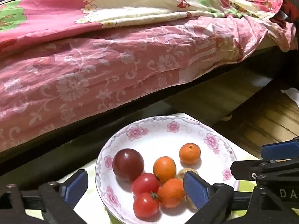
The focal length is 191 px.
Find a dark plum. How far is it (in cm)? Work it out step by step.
Pixel: (128, 165)
Edge pixels: (128, 148), (128, 182)
Size in pixels = 182 - 148 = 34 px
Physical size: about 4.2 cm
Distance = focal length * physical size / size in pixels = 191 * 4.2 / 34 = 23.6 cm
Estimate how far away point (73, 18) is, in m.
0.258
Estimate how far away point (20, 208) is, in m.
0.067
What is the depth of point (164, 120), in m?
0.294
